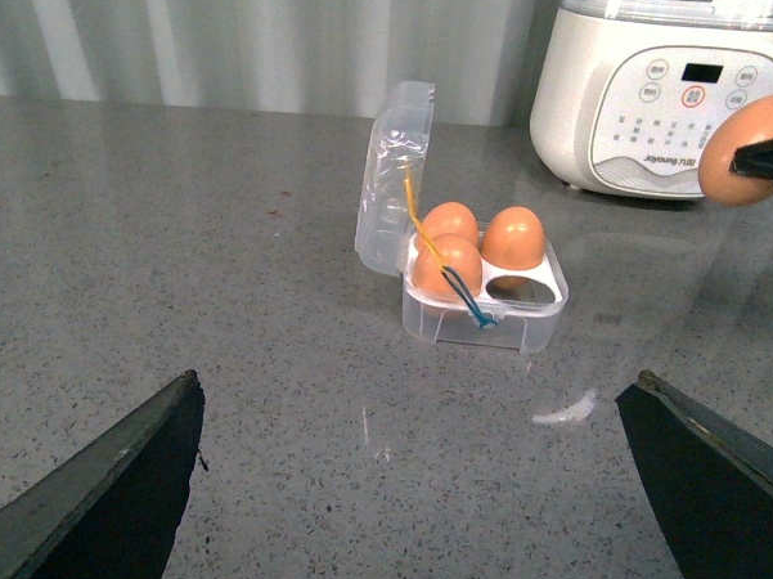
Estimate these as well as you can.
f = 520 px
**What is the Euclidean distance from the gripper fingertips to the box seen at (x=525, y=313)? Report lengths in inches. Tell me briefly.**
It's 8.7 inches.

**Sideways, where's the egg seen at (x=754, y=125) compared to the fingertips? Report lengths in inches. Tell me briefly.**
Should be 7.3 inches right.

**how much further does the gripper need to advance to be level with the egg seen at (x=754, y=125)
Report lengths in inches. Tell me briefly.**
7.2 inches.

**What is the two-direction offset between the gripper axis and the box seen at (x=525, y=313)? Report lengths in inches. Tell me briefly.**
It's 3.4 inches right and 3.9 inches down.

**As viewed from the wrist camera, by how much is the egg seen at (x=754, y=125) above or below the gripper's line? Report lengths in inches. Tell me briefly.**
0.4 inches up.

